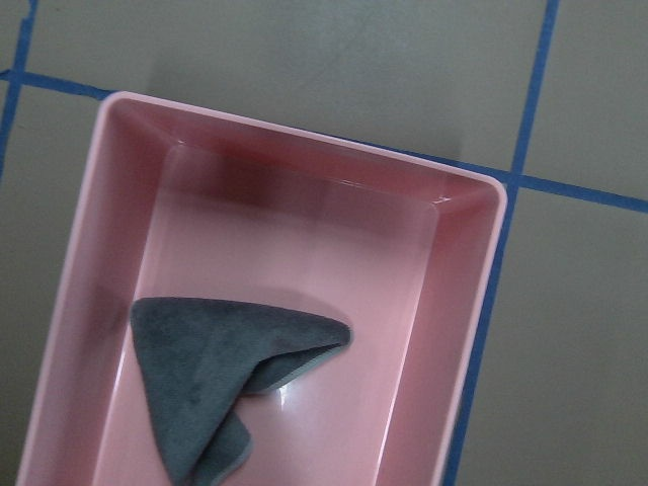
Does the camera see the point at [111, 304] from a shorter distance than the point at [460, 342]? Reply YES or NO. NO.
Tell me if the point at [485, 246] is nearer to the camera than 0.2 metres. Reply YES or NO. NO.
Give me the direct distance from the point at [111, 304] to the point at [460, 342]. 0.24 metres.
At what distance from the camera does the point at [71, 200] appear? 0.37 metres.
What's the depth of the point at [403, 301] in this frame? 0.38 metres.
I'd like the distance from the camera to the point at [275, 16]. 0.37 metres.
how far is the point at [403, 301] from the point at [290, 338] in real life 0.10 metres.
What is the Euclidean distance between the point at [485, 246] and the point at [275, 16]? 0.25 metres.
